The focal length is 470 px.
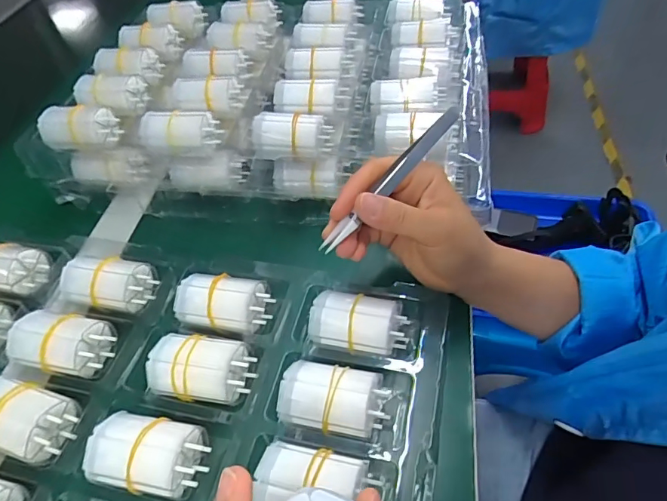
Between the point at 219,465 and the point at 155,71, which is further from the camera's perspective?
the point at 155,71

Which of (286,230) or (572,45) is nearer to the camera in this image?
(286,230)

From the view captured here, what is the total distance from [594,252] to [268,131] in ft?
0.91

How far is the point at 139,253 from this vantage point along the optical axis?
37.5 centimetres

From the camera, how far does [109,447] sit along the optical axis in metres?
0.28

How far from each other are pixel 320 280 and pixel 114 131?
243 mm

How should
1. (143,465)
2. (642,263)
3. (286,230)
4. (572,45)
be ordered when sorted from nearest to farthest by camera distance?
(143,465), (642,263), (286,230), (572,45)

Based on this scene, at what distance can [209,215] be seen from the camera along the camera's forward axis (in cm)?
41.7

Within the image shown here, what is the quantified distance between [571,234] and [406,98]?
42.5 cm

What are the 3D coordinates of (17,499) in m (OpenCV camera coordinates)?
(-0.180, 0.143, 0.284)

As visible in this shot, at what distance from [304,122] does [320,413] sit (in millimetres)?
221

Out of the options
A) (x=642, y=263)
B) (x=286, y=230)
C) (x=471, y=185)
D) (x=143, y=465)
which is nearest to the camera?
(x=143, y=465)

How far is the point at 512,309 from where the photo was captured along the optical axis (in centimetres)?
33.4

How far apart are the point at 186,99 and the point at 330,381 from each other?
0.948 feet

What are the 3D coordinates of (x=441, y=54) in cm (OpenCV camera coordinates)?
(10.0, -18.1, 42.0)

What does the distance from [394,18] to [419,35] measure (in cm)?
5.2

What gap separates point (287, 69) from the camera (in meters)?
0.44

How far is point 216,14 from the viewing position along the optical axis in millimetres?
535

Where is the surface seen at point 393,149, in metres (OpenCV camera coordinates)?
(0.047, -0.079, 0.359)

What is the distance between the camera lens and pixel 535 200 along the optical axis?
2.519 feet

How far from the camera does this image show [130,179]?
1.446 feet

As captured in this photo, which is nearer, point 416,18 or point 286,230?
point 286,230

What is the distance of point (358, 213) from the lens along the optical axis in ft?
0.90
